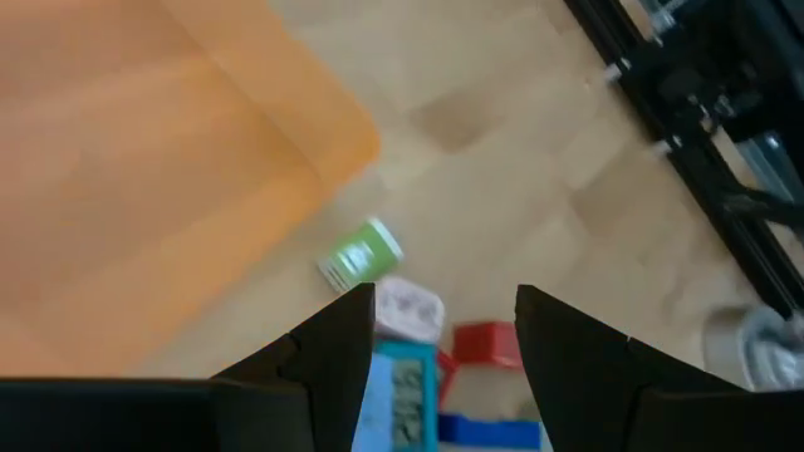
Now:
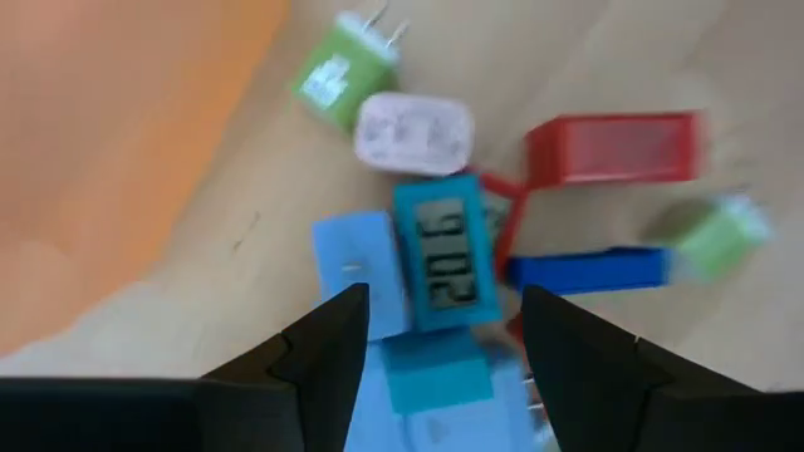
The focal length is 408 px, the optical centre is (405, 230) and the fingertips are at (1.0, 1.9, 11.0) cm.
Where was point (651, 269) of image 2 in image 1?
[528, 437]
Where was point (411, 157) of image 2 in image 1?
[408, 325]
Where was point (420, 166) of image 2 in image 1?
[412, 332]
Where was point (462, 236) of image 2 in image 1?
[419, 391]
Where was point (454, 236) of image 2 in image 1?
[414, 389]
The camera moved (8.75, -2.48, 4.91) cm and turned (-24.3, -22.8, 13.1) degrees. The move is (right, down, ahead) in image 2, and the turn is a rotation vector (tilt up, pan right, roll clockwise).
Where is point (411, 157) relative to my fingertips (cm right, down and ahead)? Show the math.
Same point in image 1: (408, 325)
Lens distortion: small
Without the rotation = (408, 325) rotated by (24.3, 22.8, -13.1) degrees = (584, 125)
Disparity in x = 584 - 411 = 173 px
Pixels from centre = 584 - 405 = 179 px
Depth = (focal length · move right - pixels from centre · move ahead) / disparity = (408 · 8.75 - 179 · 4.91) / 173 = (3570 - 878.89) / 173 = 2691.11 / 173 = 15.6 cm
Right of the camera = (x - centre x) · depth / focal length = (411 - 405) · 15.6 / 408 = 0.2 cm
Down from the camera = (y - centre y) · depth / focal length = (157 - 230) · 15.6 / 408 = -2.8 cm
From the fingertips = (right, down, depth) - fingertips = (0.2, -2.8, 15.6) - (1.0, 1.9, 11.0) = (-0.8, -4.7, 4.6) cm
Is that point where the fingertips would close? no
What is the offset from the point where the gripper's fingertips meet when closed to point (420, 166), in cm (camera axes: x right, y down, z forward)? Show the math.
Same point in image 1: (412, 332)
Lens distortion: small
Without the rotation = (412, 332) rotated by (24.3, 22.8, -13.1) degrees = (590, 132)
Disparity in x = 590 - 420 = 170 px
Pixels from centre = 590 - 405 = 185 px
Depth = (focal length · move right - pixels from centre · move ahead) / disparity = (408 · 8.75 - 185 · 4.91) / 170 = (3570 - 908.35) / 170 = 2661.65 / 170 = 15.7 cm
Right of the camera = (x - centre x) · depth / focal length = (420 - 405) · 15.7 / 408 = 0.6 cm
Down from the camera = (y - centre y) · depth / focal length = (166 - 230) · 15.7 / 408 = -2.5 cm
From the fingertips = (right, down, depth) - fingertips = (0.6, -2.5, 15.7) - (1.0, 1.9, 11.0) = (-0.4, -4.4, 4.7) cm
Is that point where the fingertips would close? no
